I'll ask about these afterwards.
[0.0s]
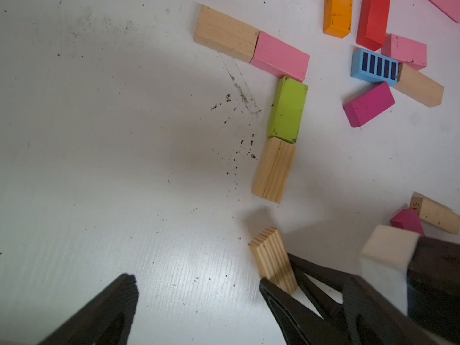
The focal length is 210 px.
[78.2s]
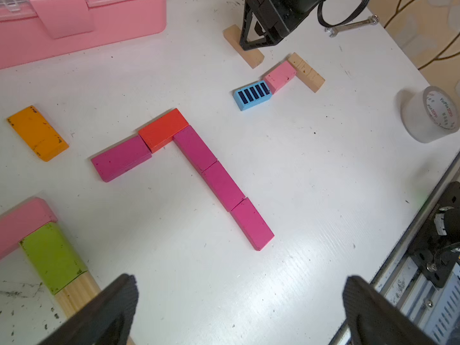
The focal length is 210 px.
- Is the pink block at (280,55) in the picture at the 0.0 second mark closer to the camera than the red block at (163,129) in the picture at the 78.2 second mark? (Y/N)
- Y
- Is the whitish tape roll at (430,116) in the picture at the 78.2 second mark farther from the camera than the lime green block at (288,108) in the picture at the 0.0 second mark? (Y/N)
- Y
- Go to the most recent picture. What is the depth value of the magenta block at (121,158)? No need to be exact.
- 10in
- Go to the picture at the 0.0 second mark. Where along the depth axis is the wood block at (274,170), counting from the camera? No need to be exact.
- 9in
